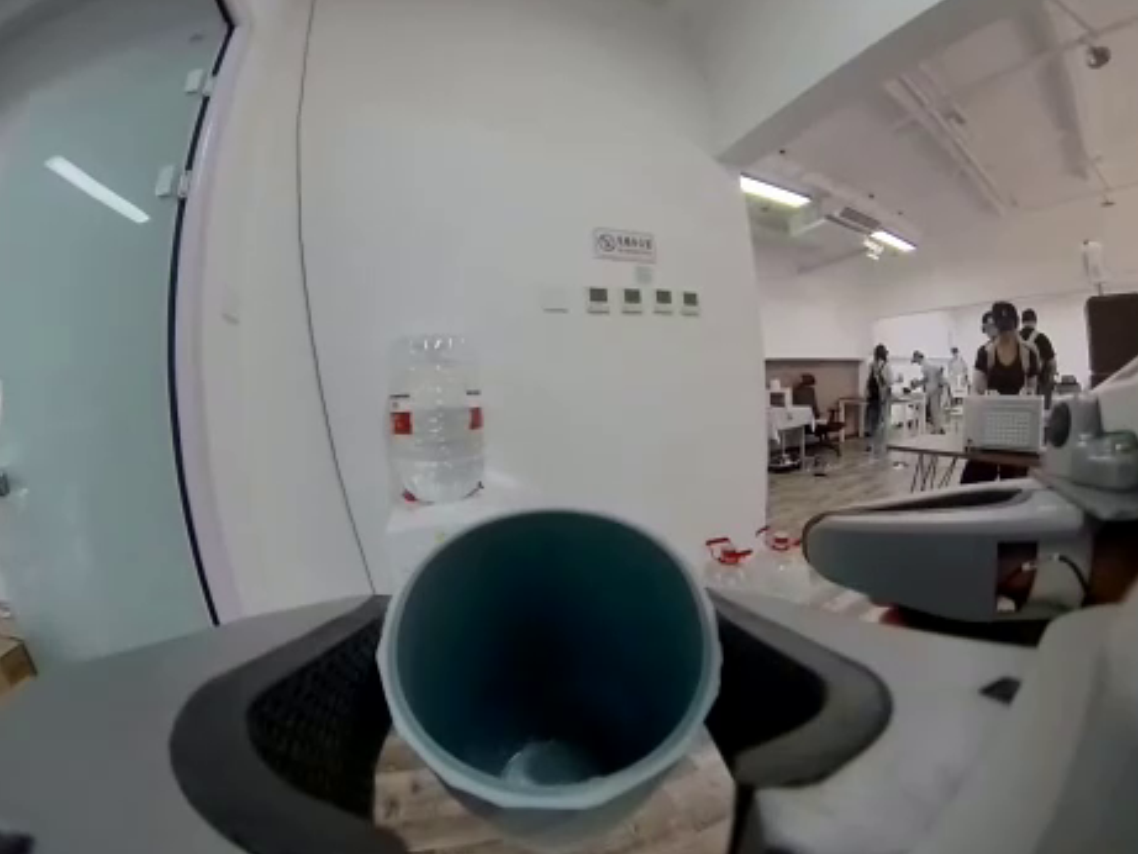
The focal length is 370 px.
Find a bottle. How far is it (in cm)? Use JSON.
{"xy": [435, 406], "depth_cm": 91.0}
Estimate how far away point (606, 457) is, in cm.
131.0
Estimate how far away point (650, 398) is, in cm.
136.0
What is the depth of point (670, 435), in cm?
138.7
